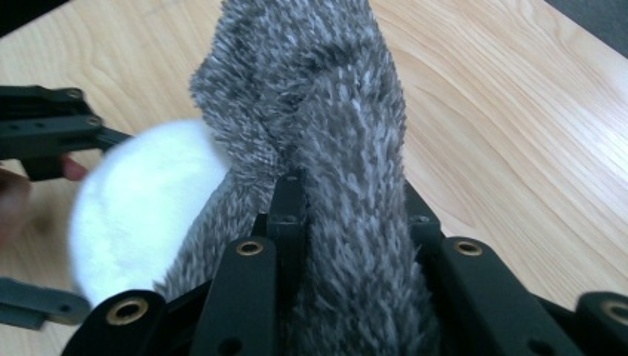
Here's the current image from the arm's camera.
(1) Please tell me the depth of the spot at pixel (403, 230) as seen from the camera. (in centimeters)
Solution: ~7.3 centimetres.
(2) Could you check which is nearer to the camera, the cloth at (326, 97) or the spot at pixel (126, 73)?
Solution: The cloth at (326, 97).
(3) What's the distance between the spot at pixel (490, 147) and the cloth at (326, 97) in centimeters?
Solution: ~19.5 centimetres.
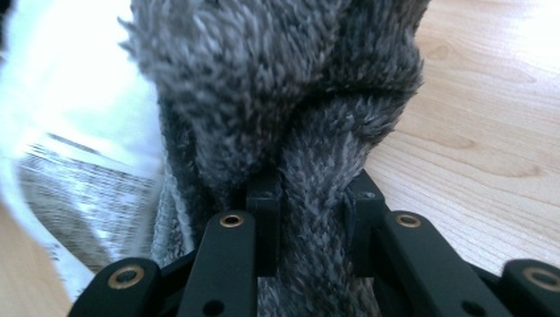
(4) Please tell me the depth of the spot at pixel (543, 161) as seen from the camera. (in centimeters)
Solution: ~15.8 centimetres.
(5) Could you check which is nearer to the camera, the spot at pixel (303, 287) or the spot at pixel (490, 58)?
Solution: The spot at pixel (303, 287).
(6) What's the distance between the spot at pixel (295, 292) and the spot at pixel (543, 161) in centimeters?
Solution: ~16.5 centimetres.
